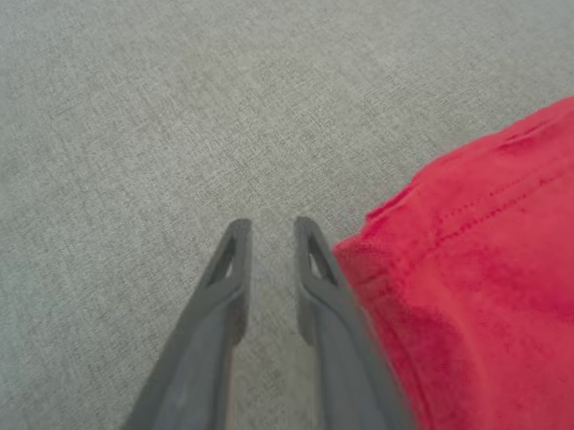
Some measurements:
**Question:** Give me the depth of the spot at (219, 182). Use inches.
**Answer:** 6.7 in

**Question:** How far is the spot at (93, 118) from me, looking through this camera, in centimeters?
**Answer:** 19.0 cm

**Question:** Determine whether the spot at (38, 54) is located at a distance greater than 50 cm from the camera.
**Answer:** nope

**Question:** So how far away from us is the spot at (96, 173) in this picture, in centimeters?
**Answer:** 17.7 cm

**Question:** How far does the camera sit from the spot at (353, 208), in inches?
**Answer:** 6.4 in

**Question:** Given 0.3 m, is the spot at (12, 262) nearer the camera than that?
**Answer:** yep

